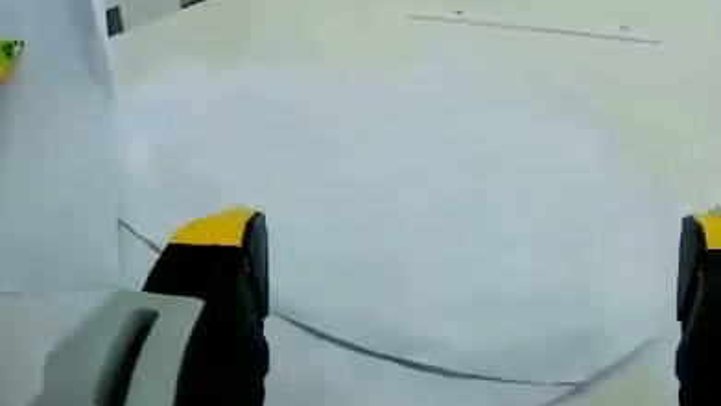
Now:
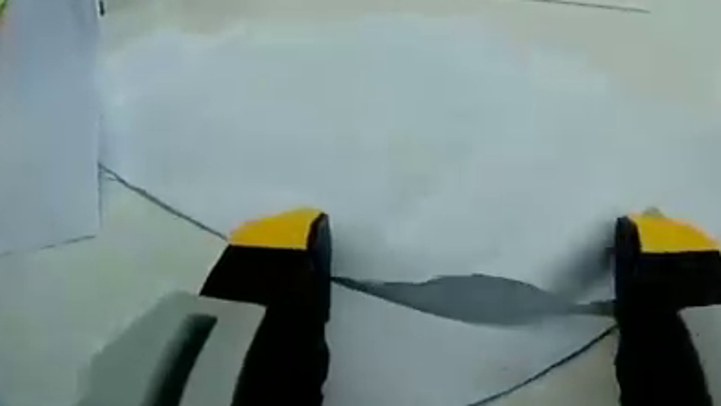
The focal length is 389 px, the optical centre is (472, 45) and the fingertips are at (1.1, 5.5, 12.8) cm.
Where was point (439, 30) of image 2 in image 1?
[446, 69]
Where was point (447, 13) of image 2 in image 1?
[457, 44]
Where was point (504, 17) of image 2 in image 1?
[511, 52]
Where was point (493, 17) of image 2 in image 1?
[500, 52]
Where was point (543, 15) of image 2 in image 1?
[550, 49]
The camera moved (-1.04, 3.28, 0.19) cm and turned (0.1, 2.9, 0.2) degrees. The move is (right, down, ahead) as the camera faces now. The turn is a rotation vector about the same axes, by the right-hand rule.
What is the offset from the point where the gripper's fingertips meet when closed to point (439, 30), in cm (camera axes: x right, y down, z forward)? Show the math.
Same point in image 1: (446, 69)
Lens distortion: small
Corrected for the turn = (446, 69) rotated by (-0.1, -2.9, -0.2) degrees = (426, 70)
Disparity in y = 70 − 30 = 40 px
Pixels from centre = 70 − 45 = 25 px
Depth = (focal length × move down − pixels from centre × move ahead) / disparity = (389 × 3.28 − 25 × 0.19) / 40 = (1275.92 − 4.75) / 40 = 1271.17 / 40 = 31.8 cm
Right of the camera = (x − centre x) × depth / focal length = (439 − 472) × 31.8 / 389 = -2.7 cm
Down from the camera = (y − centre y) × depth / focal length = (30 − 45) × 31.8 / 389 = -1.2 cm
Offset = (right, down, depth) − fingertips = (-2.7, -1.2, 31.8) − (1.1, 5.5, 12.8) = (-3.8, -6.7, 19.0) cm
Between the fingers? no
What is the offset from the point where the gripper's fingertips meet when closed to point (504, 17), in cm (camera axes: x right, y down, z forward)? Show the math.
Same point in image 1: (511, 52)
Lens distortion: small
Corrected for the turn = (511, 52) rotated by (-0.1, -2.9, -0.2) degrees = (491, 53)
Disparity in y = 53 − 17 = 36 px
Pixels from centre = 53 − 45 = 8 px
Depth = (focal length × move down − pixels from centre × move ahead) / disparity = (389 × 3.28 − 8 × 0.19) / 36 = (1275.92 − 1.52) / 36 = 1274.4 / 36 = 35.4 cm
Right of the camera = (x − centre x) × depth / focal length = (504 − 472) × 35.4 / 389 = 2.9 cm
Down from the camera = (y − centre y) × depth / focal length = (17 − 45) × 35.4 / 389 = -2.5 cm
Offset = (right, down, depth) − fingertips = (2.9, -2.5, 35.4) − (1.1, 5.5, 12.8) = (1.8, -8.0, 22.6) cm
Between the fingers? no
